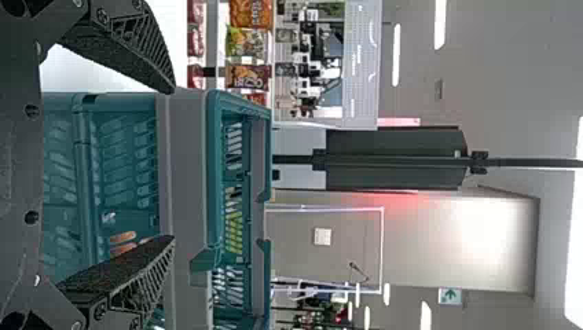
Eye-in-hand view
<question>How far does point 299,279 sit from point 473,277 (feet)? Tell me briefly.</question>
<answer>They're about 4.3 ft apart.</answer>
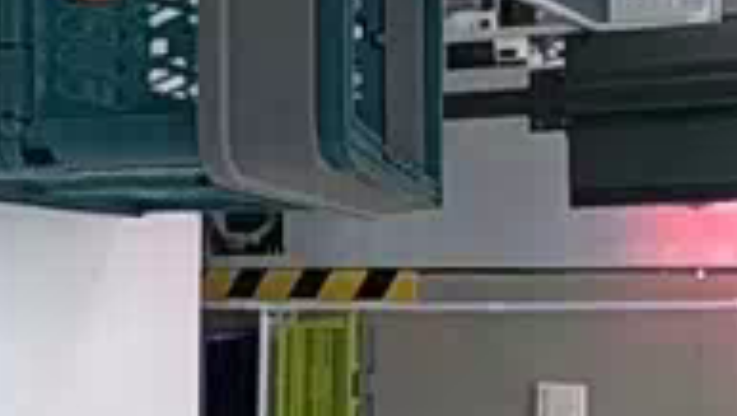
<question>How far does point 429,108 sit from point 280,36 (feet)? Tell me briefly.</question>
<answer>They're about 1.0 ft apart.</answer>
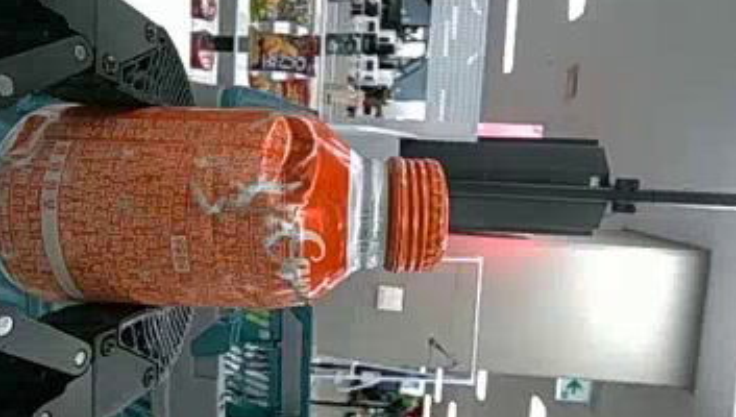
<question>How far does point 478,69 sit from point 670,222 (feet)? Tell me briefly.</question>
<answer>They're about 5.5 ft apart.</answer>
